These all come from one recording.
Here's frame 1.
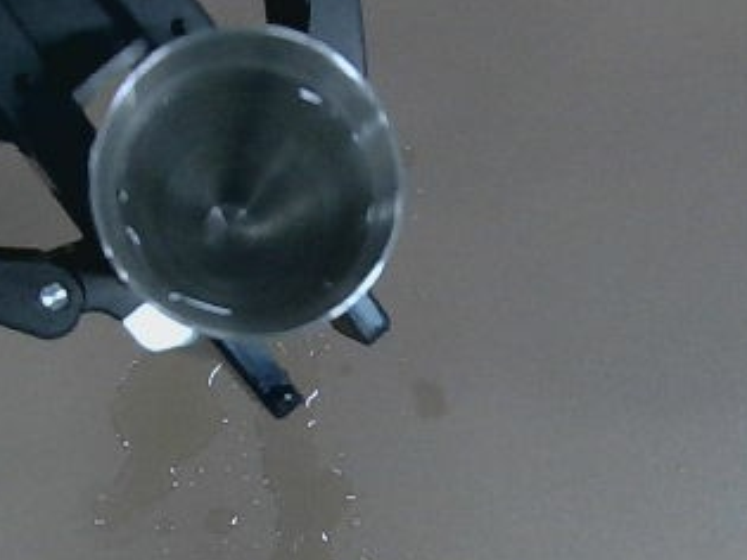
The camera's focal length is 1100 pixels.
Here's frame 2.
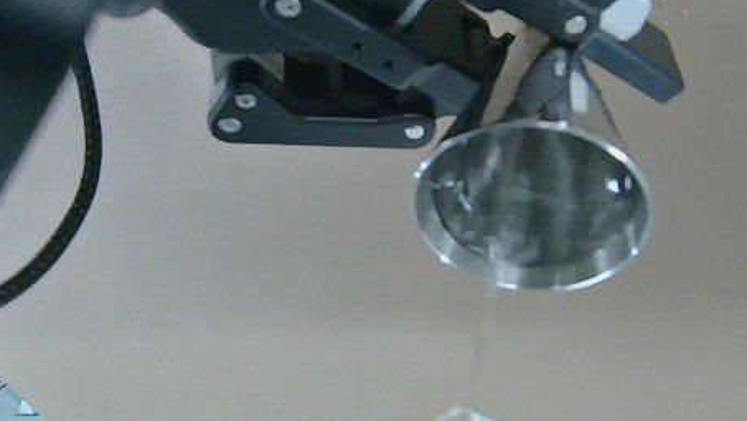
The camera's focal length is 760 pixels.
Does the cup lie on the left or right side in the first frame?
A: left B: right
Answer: A
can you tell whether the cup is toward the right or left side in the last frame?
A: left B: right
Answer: B
